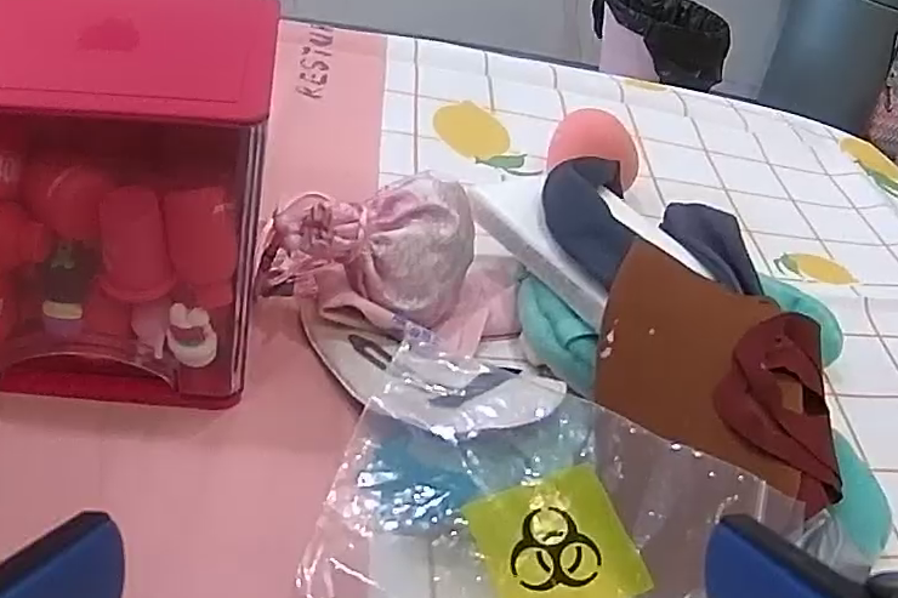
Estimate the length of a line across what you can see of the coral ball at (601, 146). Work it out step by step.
True span ≈ 4.9 cm
Endpoints: (553, 132), (638, 158)
Span in the image = √((638 - 553)² + (158 - 132)²) = 89 px
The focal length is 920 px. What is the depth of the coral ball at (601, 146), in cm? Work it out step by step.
Distance from the camera = focal length × true span / span in the image = 920 × 4.9 / 89 = 50.7 cm
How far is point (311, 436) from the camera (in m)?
0.326
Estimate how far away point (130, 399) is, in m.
0.323
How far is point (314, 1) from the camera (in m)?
1.744
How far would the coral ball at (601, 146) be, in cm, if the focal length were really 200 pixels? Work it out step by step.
Distance from the camera = focal length × true span / span in the image = 200 × 4.9 / 89 = 11.0 cm
